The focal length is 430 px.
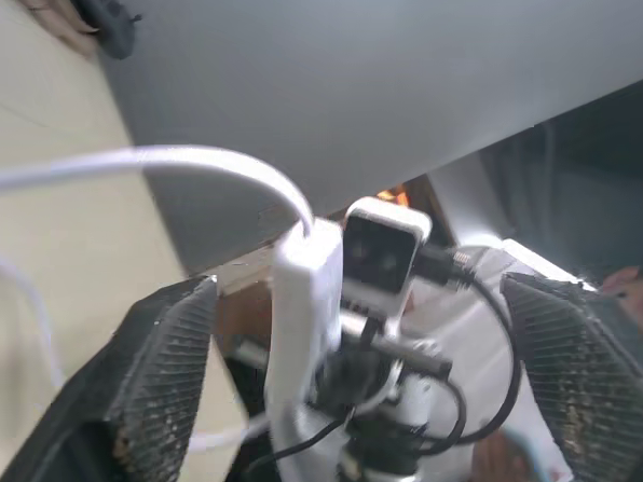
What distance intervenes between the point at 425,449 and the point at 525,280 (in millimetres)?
240

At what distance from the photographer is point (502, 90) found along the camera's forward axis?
913 mm

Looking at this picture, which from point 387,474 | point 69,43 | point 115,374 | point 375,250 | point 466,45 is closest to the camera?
point 115,374

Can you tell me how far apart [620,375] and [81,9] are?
708 millimetres

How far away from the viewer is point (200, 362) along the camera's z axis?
0.090 meters

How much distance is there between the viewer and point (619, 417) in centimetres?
6.4

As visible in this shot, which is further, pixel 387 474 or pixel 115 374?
pixel 387 474

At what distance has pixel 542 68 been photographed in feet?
2.937

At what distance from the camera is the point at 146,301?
0.083 metres

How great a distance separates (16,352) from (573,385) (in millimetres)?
307

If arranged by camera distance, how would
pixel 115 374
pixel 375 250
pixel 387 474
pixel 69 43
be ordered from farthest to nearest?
pixel 69 43, pixel 387 474, pixel 375 250, pixel 115 374

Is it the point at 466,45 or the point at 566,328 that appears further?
the point at 466,45

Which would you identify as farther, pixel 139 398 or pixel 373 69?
pixel 373 69

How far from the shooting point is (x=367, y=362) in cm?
20.2

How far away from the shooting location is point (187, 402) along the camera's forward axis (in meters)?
0.081

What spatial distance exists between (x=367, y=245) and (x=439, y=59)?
74.9 centimetres

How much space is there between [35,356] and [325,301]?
9.85 inches

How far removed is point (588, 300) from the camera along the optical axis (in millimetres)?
75

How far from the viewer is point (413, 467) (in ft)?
0.967

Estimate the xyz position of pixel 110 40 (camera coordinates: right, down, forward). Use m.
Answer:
(-0.304, -0.290, 0.615)

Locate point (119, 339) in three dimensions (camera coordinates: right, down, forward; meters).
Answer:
(-0.033, 0.016, 0.069)

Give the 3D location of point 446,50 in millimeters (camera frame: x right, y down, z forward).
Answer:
(246, -377, 838)
